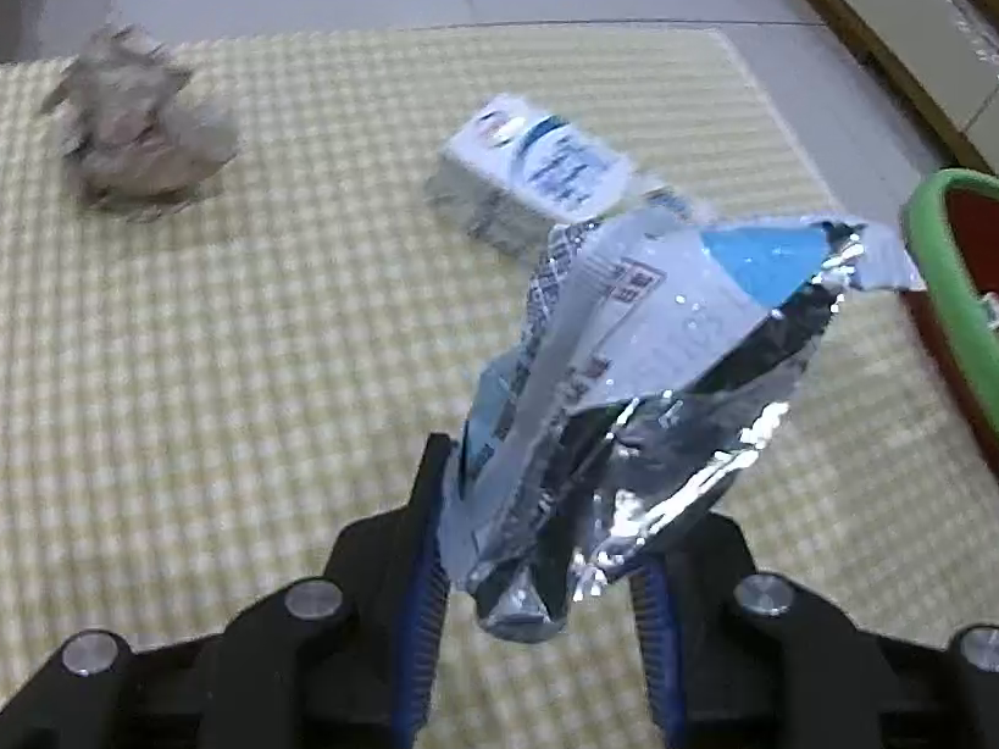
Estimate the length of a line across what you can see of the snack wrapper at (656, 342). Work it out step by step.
Real span ≈ 6.0 cm
Edges: (445, 567), (772, 221)
Apparent span = sqrt((772 - 445)^2 + (567 - 221)^2) = 476 px
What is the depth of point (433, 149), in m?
0.338
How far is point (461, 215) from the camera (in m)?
0.308
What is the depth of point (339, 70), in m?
0.353
